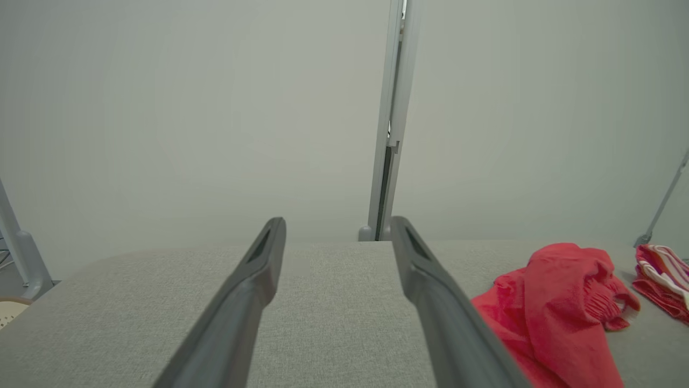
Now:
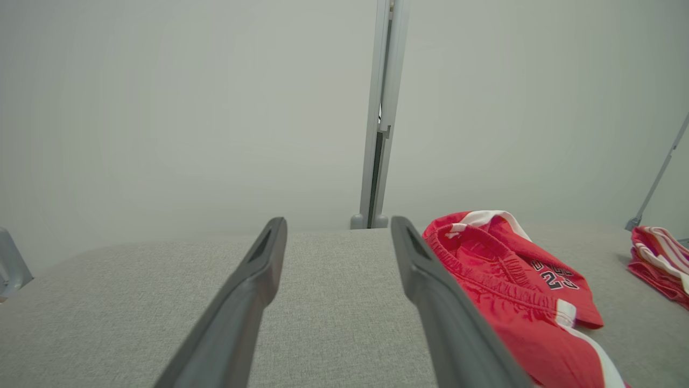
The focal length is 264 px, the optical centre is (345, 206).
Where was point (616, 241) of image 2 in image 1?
[621, 259]
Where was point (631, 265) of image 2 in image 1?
[635, 282]
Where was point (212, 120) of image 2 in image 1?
[229, 134]
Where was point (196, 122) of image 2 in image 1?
[214, 135]
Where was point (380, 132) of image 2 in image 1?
[389, 147]
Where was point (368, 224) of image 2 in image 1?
[376, 236]
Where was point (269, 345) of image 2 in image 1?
[284, 350]
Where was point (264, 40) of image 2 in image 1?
[280, 60]
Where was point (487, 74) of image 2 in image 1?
[494, 93]
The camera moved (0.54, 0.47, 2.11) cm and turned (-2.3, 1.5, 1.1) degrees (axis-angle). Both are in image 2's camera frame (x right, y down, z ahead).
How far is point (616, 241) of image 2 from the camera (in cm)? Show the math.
In image 1: (621, 259)
Lens distortion: too large to triangulate
Depth by eye: about 49.0 cm
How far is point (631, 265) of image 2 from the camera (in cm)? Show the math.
In image 1: (635, 282)
Lens distortion: too large to triangulate
Depth by eye: about 37.8 cm
